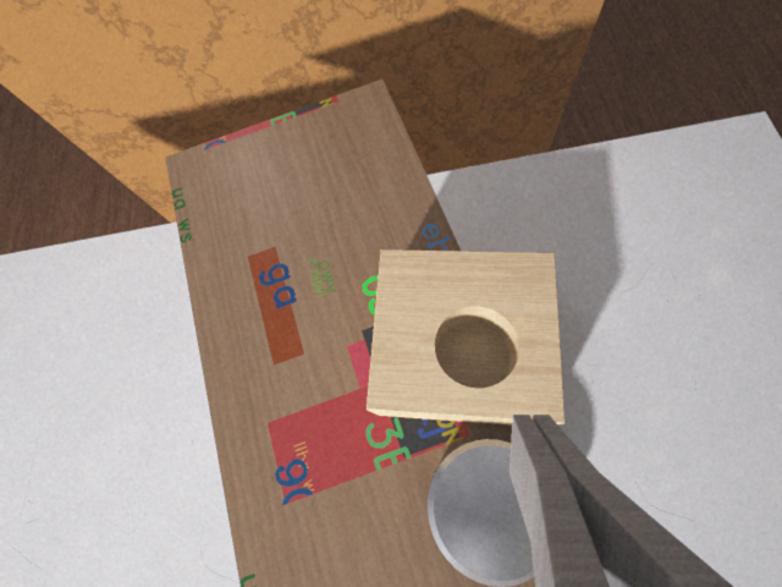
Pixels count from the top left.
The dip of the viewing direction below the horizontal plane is 69 deg.
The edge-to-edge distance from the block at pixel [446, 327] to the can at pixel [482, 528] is 12 mm.
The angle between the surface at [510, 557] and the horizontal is 0 deg.
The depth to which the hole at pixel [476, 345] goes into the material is 40 mm.
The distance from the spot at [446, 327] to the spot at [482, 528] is 132 mm.
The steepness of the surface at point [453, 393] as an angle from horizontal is 0 deg.
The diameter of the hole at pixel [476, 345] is 55 mm.
